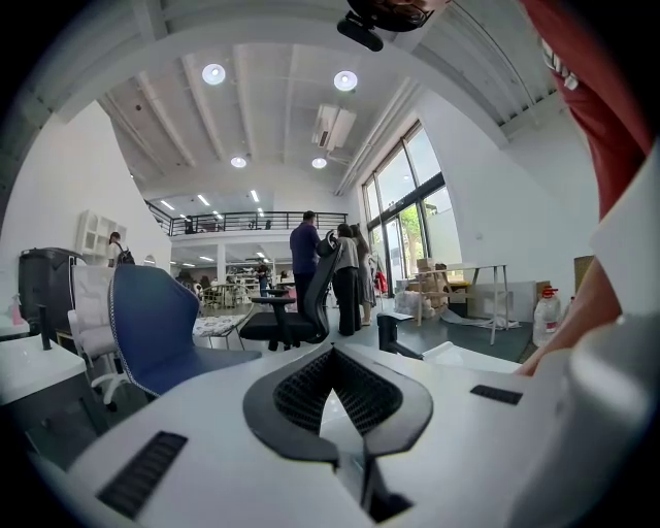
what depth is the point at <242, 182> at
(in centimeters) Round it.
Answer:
525 centimeters
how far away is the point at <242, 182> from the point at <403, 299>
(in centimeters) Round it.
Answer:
666 centimeters
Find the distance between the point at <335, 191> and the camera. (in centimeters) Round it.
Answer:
626 centimeters
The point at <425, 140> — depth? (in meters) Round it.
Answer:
2.77 meters
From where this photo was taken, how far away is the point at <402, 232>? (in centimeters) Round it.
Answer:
413 centimeters
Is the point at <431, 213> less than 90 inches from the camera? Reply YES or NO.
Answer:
NO
